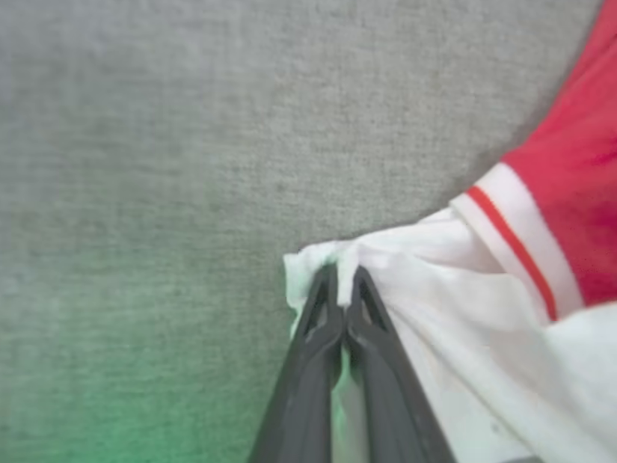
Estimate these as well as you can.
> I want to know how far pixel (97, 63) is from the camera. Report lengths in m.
Depth: 0.094 m.
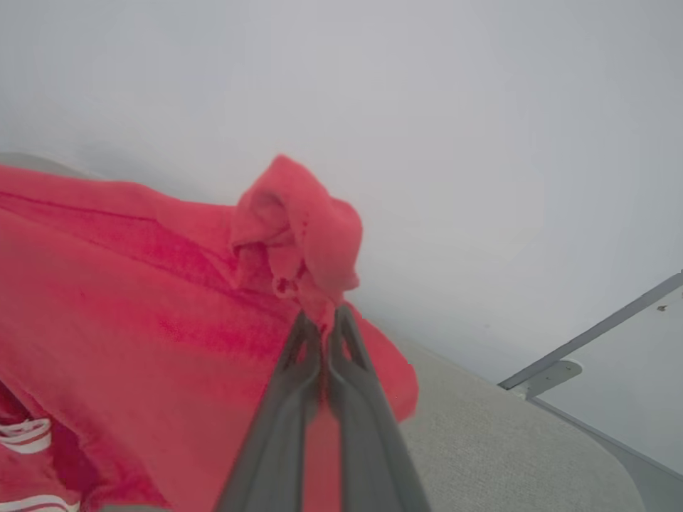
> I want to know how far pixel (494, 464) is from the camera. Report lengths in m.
Depth: 0.401 m.
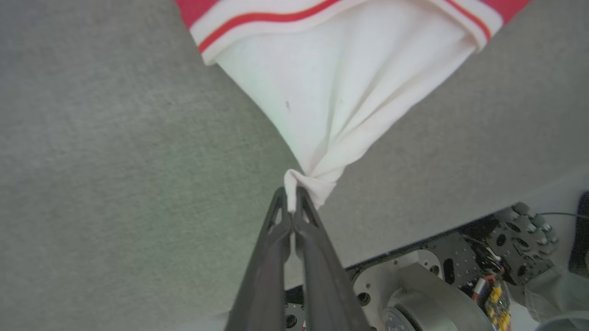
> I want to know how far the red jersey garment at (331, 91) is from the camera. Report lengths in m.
Depth: 0.114 m.
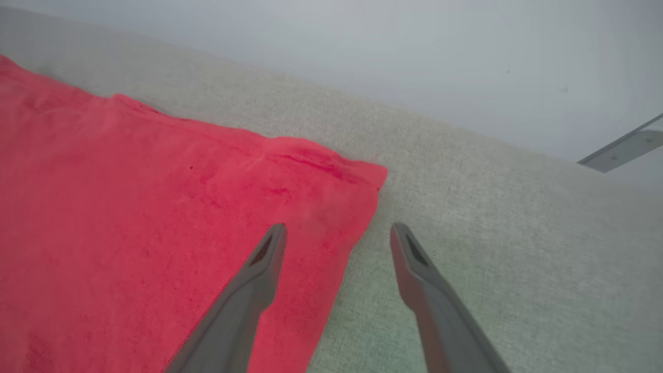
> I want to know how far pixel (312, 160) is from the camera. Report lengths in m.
Depth: 0.201 m.
